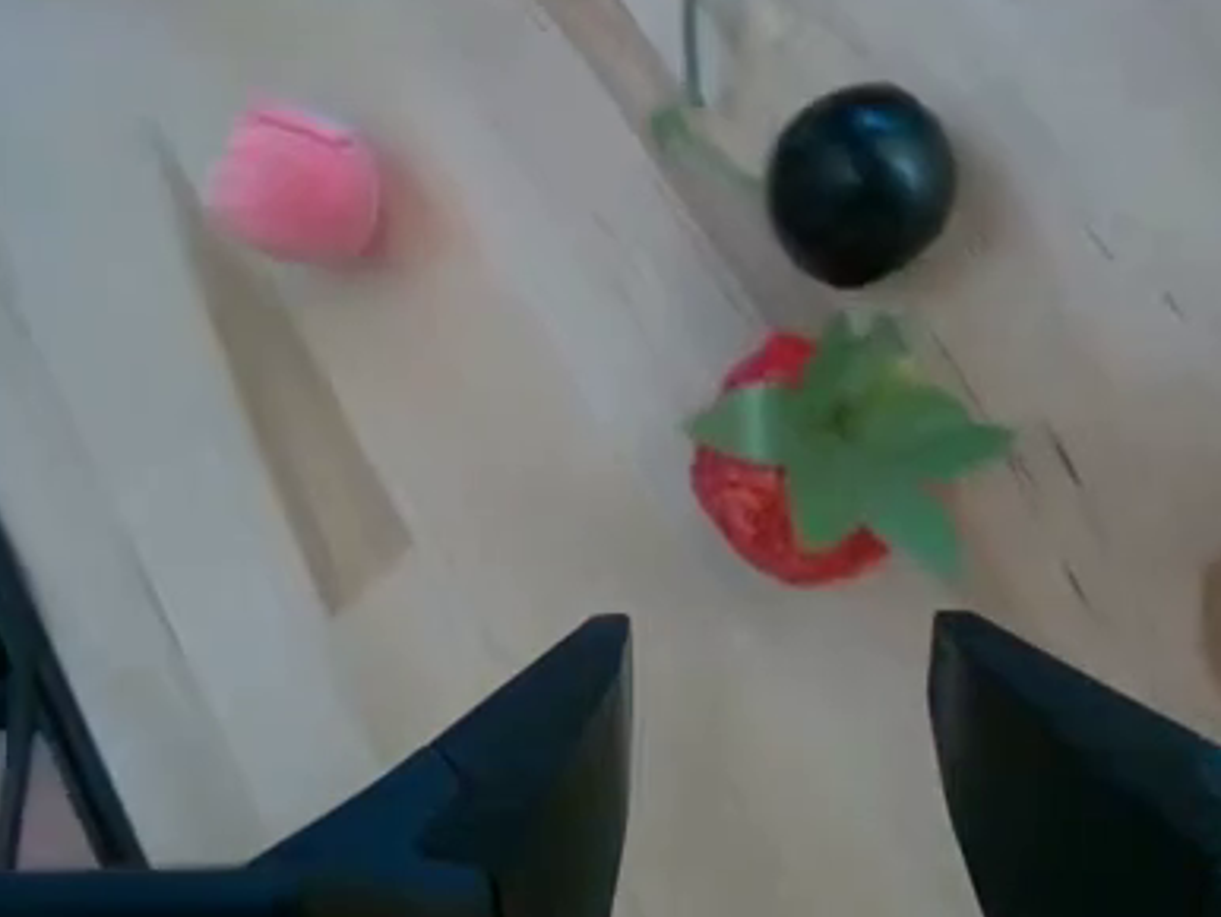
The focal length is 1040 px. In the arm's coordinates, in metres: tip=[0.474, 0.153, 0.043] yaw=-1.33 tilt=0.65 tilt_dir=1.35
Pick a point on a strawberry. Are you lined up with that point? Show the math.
Strawberry: at (811, 479)
Where the gripper would land if lowered straight down: (925, 602)
Error right in the image ≈ -0.009 m
Error up in the image ≈ 0.017 m
Image right, in the arm's axes = (cos(yaw), sin(yaw)) = (cos(-1.33), sin(-1.33)) = (0.238, -0.971)
Image up, in the arm's axes = (-sin(yaw), cos(yaw)) = (0.971, 0.238)
Move = error right · image right + error up · image up = -0.009 · (0.238, -0.971) + 0.017 · (0.971, 0.238) = (0.014, 0.013) m
New position = tip + move = (0.474, 0.153) + (0.014, 0.013) = (0.488, 0.166) m
Length of the move = √(0.014² + 0.013²) = 0.019 m
Lined up (within 0.02 m)? 0.019 < 0.02, so yes
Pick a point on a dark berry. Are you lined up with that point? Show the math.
Dark berry: at (861, 178)
Where the gripper would land if lowered straight down: (925, 602)
Error right in the image ≈ -0.002 m
Error up in the image ≈ 0.053 m
Image right, in the arm's axes = (cos(yaw), sin(yaw)) = (cos(-1.33), sin(-1.33)) = (0.238, -0.971)
Image up, in the arm's axes = (-sin(yaw), cos(yaw)) = (0.971, 0.238)
Move = error right · image right + error up · image up = -0.002 · (0.238, -0.971) + 0.053 · (0.971, 0.238) = (0.051, 0.015) m
New position = tip + move = (0.474, 0.153) + (0.051, 0.015) = (0.525, 0.168) m
Length of the move = √(0.051² + 0.015²) = 0.053 m
Lined up (within 0.02 m)? 0.053 ≥ 0.02, so no
